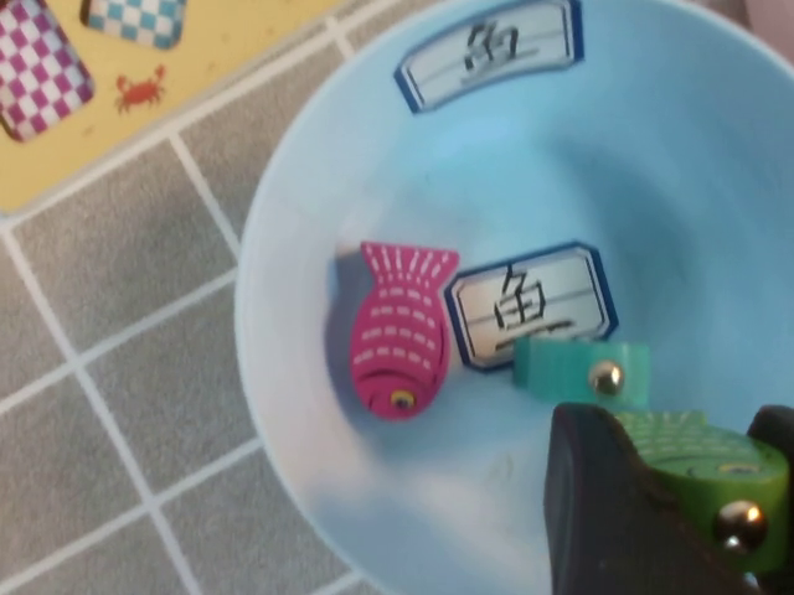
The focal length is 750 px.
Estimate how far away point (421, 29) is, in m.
0.14
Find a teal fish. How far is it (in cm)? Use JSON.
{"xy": [582, 370], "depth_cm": 15.8}
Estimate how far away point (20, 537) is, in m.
0.18
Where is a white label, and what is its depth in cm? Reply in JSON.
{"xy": [532, 306], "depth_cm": 17.9}
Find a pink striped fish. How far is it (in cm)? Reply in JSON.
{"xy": [400, 332], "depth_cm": 16.8}
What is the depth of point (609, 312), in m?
0.18
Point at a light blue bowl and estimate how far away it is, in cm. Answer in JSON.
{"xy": [287, 410], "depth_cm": 14.6}
